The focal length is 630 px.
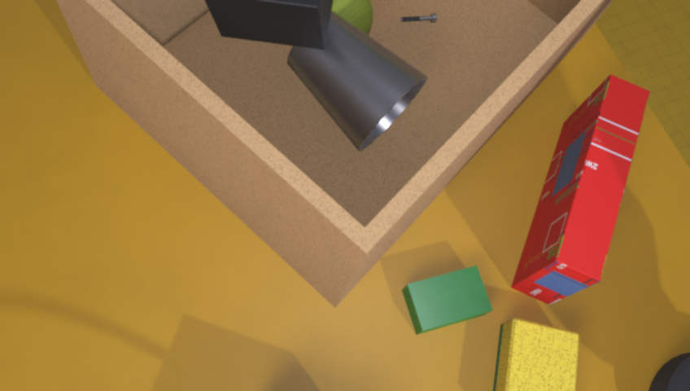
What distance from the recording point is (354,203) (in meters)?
0.57

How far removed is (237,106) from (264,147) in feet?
0.68

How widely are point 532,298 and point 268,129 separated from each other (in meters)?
0.28

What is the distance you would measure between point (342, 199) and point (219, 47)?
0.634 ft

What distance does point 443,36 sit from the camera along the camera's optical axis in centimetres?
64.5

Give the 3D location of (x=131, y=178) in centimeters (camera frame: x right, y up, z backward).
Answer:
(-18.8, 1.5, -55.2)

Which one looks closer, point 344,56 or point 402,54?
point 344,56

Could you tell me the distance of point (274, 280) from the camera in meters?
0.54

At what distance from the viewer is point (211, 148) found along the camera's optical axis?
45.3 centimetres

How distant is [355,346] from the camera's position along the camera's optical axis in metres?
0.53

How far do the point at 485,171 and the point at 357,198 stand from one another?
0.13 meters

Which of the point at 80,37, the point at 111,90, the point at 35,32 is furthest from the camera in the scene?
the point at 35,32

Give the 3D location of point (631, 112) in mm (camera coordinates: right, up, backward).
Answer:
(243, 70, -532)

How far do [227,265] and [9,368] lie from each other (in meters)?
0.18

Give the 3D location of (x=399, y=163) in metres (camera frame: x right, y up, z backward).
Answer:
(0.051, 0.030, -0.587)

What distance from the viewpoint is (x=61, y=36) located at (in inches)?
23.36

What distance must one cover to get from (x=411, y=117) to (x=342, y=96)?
12.9 centimetres

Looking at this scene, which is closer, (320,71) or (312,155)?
(320,71)

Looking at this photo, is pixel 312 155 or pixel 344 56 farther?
pixel 312 155

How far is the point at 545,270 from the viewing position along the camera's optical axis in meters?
0.50

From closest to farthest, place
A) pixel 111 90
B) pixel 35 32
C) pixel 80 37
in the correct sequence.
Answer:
pixel 80 37 < pixel 111 90 < pixel 35 32

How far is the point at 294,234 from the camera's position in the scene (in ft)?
1.51

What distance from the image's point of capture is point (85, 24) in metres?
0.46
